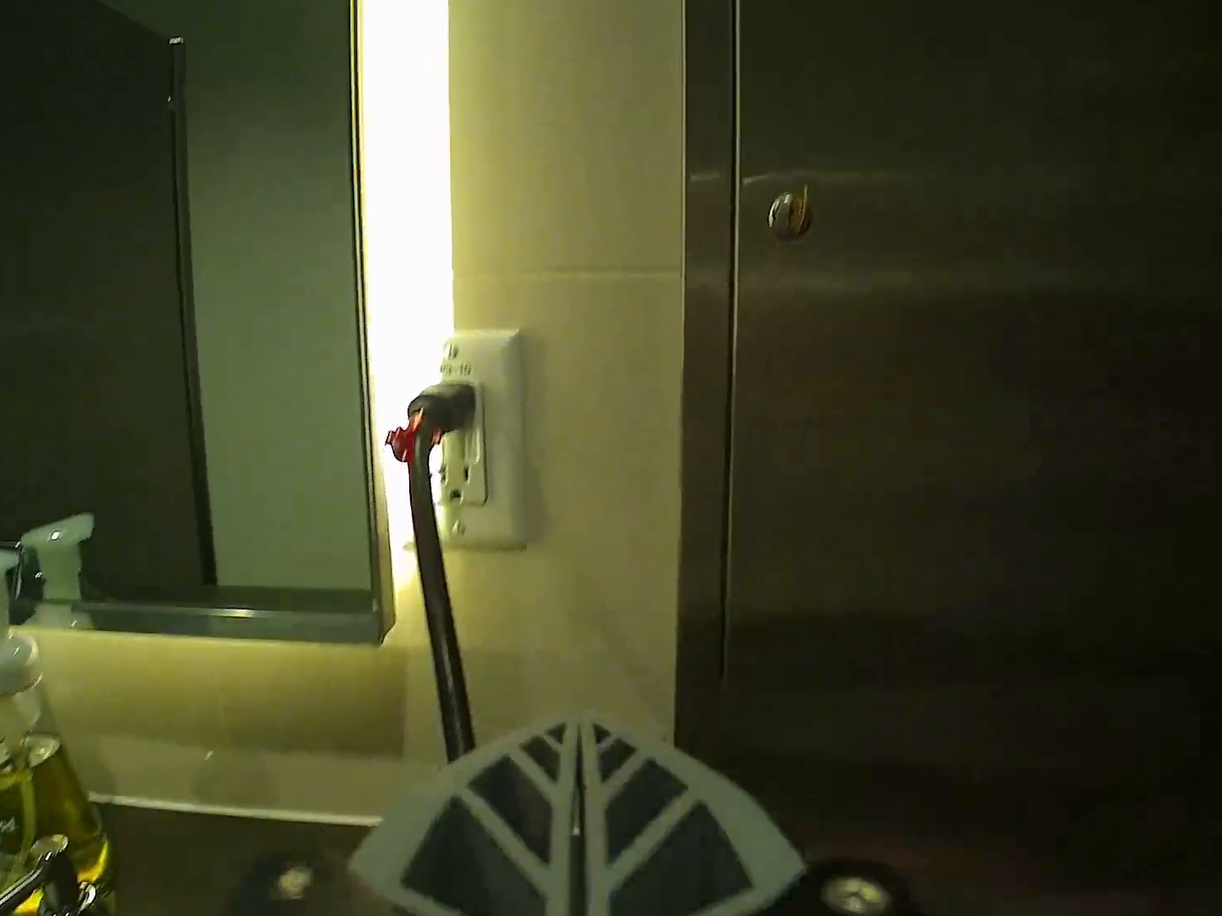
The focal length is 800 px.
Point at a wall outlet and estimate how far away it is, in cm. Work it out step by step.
Position in the image: (483, 458)
Edge pixels: (479, 330), (479, 546)
Apparent span = 546 - 330 = 216 px
True span: about 11.9 cm
Distance = focal length * true span / apparent span = 800 * 11.9 / 216 = 44.1 cm
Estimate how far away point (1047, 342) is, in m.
0.40
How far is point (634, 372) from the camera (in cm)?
42.5
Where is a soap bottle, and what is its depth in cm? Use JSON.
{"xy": [59, 542], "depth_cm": 41.6}
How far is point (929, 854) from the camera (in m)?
0.49
